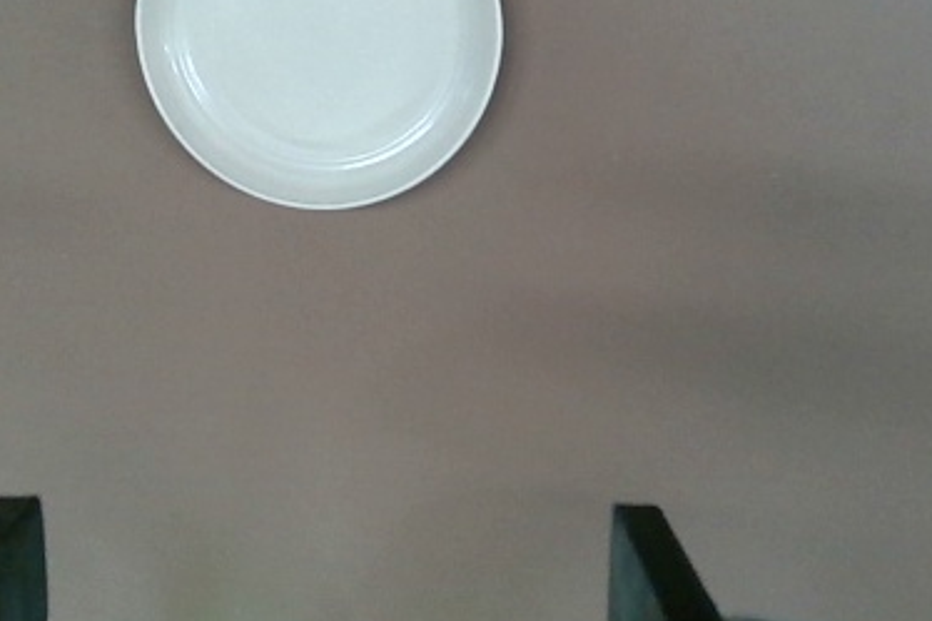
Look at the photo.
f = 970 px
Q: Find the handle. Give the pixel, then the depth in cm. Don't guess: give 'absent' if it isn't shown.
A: absent
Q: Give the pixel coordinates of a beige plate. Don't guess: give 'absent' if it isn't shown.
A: (322, 26)
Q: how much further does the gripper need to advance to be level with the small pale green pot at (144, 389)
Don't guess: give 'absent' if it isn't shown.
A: absent
